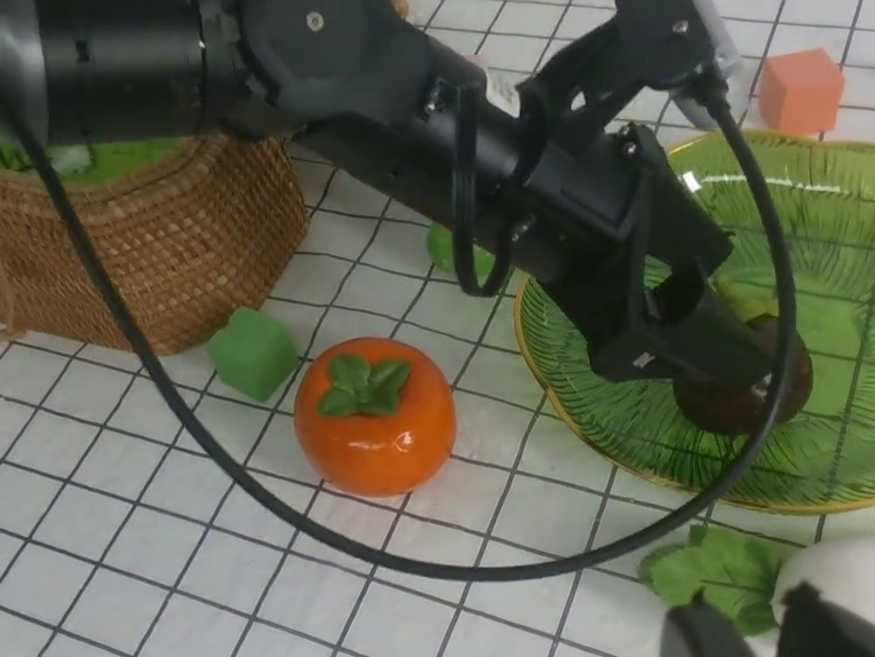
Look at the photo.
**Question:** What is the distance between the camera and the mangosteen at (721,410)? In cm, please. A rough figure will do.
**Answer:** It's roughly 49 cm from the lens.

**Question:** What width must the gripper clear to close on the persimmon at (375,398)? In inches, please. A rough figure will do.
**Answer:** Just about 3 in.

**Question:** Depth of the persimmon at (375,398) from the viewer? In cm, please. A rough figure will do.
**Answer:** That's 51 cm.

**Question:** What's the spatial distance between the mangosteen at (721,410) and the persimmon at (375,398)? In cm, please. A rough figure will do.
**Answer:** My estimate is 16 cm.

